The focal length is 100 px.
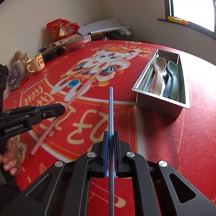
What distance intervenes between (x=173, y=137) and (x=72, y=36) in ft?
3.162

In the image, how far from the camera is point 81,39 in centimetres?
50.3

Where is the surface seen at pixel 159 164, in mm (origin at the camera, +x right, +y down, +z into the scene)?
(39, 42, 61)

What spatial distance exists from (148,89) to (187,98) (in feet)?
0.289

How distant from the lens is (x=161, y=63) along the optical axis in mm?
238

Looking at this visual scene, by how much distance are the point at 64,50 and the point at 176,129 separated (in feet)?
2.422

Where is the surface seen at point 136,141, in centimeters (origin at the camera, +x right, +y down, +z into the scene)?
(4.2, 4.8, 14.2)

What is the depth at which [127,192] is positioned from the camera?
0.094 m

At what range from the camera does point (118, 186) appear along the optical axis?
10.2 cm

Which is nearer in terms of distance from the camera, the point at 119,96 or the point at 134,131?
the point at 134,131

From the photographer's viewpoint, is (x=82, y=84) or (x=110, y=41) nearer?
(x=82, y=84)

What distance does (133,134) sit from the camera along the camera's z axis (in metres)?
0.150

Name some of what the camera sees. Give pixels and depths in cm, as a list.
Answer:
- black case [52,51]: 52.3 cm
- blue chopstick [110,108]: 14.6 cm
- mug [34,65]: 38.5 cm
- steel utensil box [158,104]: 15.1 cm
- round table [195,141]: 11.7 cm
- bowl [74,44]: 51.9 cm

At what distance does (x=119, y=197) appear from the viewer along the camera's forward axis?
0.091 meters

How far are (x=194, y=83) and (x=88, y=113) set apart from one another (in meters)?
0.297

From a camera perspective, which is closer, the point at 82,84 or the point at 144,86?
the point at 144,86

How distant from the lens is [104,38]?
0.839 metres

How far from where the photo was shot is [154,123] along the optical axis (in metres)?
0.156
